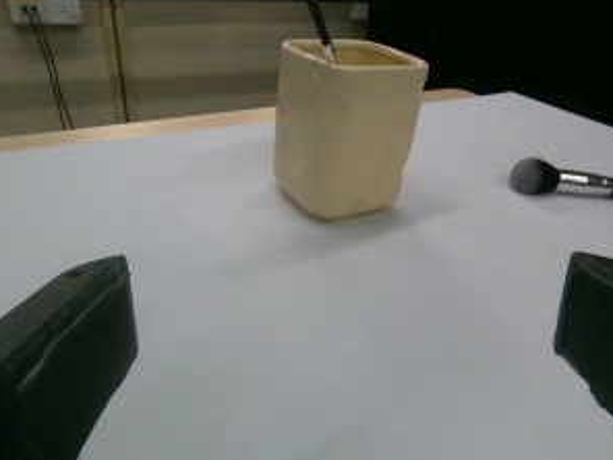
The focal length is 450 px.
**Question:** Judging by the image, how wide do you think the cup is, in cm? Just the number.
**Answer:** 9

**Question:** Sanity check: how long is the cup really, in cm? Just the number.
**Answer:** 13

